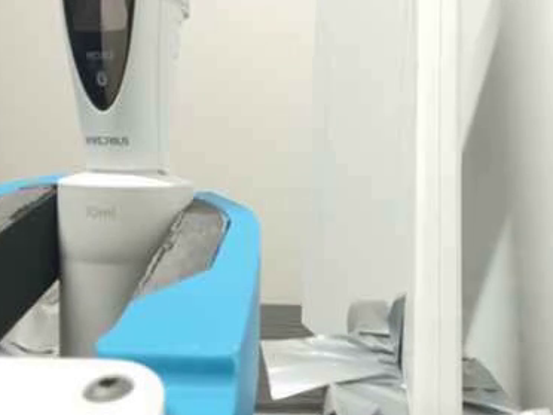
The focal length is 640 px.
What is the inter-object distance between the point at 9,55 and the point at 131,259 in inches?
45.09

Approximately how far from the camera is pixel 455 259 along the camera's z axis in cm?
28.5

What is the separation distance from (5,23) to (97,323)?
1.150 m

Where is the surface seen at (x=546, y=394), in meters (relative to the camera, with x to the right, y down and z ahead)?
(0.141, 0.097, 0.341)

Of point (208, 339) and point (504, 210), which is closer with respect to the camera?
point (208, 339)

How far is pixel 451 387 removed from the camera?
0.282 metres

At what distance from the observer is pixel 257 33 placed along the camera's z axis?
1.093 meters

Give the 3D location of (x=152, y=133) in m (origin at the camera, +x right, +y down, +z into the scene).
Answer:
(-0.024, -0.015, 0.129)

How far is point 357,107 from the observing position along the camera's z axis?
19.25 inches

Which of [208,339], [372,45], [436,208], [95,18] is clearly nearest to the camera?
[208,339]

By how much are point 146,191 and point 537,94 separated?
262 mm

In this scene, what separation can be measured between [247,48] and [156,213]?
1012 millimetres

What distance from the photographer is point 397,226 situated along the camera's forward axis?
43.1 cm

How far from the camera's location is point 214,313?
88 millimetres

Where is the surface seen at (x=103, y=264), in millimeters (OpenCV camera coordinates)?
(-33, 11, 129)

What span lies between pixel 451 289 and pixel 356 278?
0.211 m

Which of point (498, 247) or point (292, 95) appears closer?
point (498, 247)

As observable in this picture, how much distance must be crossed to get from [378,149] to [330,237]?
0.108 meters

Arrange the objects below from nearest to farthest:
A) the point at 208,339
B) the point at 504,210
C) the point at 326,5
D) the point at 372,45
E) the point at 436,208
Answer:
1. the point at 208,339
2. the point at 436,208
3. the point at 504,210
4. the point at 372,45
5. the point at 326,5

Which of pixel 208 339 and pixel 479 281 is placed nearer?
pixel 208 339

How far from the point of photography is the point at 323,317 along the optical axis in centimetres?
55.5

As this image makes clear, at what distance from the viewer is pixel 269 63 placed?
1098 mm

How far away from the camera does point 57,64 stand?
114.1cm
